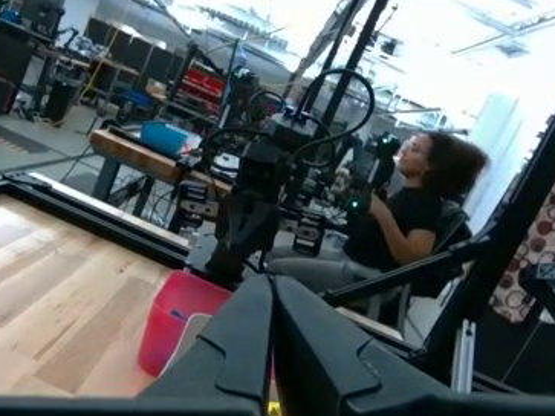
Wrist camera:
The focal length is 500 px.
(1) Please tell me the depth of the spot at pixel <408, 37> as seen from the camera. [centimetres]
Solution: approx. 490.6 cm
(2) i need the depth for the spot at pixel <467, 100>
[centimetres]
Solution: approx. 495.6 cm
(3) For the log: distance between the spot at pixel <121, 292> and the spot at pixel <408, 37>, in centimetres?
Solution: approx. 486.3 cm
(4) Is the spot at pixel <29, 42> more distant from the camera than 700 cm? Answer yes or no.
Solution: no
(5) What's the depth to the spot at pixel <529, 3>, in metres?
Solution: approx. 4.353 m
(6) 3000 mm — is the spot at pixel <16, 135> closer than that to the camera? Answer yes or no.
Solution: no
